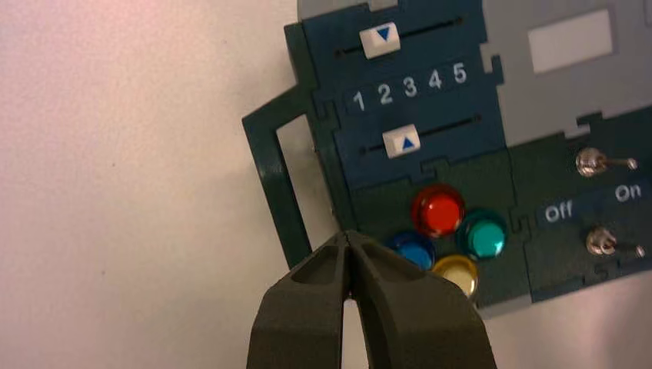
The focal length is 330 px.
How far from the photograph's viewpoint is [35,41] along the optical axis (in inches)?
9.74

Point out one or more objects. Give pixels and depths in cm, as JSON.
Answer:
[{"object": "twin white slider", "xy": [380, 40], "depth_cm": 16.8}, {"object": "bottom slider", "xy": [402, 142], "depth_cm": 17.8}]

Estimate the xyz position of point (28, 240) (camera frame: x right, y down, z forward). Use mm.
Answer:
(-246, 44, 273)

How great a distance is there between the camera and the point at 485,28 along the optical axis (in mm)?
185

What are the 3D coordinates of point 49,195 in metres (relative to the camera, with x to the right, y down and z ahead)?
(-0.224, 0.007, 0.268)

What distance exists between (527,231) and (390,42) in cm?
14.4

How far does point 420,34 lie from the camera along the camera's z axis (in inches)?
7.19

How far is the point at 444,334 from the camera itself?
0.070 meters

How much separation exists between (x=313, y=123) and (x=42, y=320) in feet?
0.979

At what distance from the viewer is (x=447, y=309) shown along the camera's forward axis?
0.244 ft

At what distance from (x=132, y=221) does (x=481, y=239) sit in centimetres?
26.5

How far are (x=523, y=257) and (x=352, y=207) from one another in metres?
0.116

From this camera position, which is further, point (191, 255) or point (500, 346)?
point (500, 346)

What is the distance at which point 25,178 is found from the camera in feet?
0.867

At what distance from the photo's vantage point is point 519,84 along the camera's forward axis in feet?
0.630

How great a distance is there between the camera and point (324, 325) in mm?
71

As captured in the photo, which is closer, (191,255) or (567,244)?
(567,244)

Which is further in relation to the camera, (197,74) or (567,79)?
(197,74)
